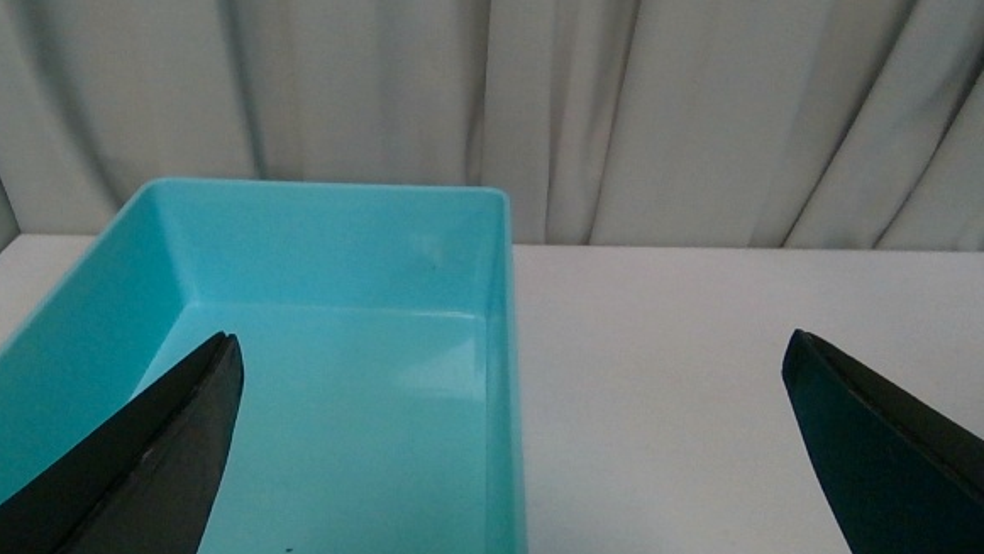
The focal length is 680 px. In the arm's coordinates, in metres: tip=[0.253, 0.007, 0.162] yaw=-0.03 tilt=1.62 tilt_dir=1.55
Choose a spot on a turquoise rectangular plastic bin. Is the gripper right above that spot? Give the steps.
Turquoise rectangular plastic bin: at (324, 337)
Where the gripper would land: below the picture
Error right in the picture: about -0.083 m
Error up in the picture: about 0.281 m
Picture right, in the arm's axes = (cos(yaw), sin(yaw)) = (cos(-0.03), sin(-0.03)) = (1.000, -0.030)
Picture up, in the arm's axes = (-sin(yaw), cos(yaw)) = (0.030, 1.000)
Move = error right * picture right + error up * picture up = -0.083 * (1.000, -0.030) + 0.281 * (0.030, 1.000) = (-0.075, 0.283) m
Target = tip + move = (0.253, 0.007) + (-0.075, 0.283) = (0.178, 0.290) m
Length of the move = sqrt((-0.075)^2 + 0.283^2) = 0.293 m
Lined up (within 0.02 m)? 0.293 >= 0.02, so no
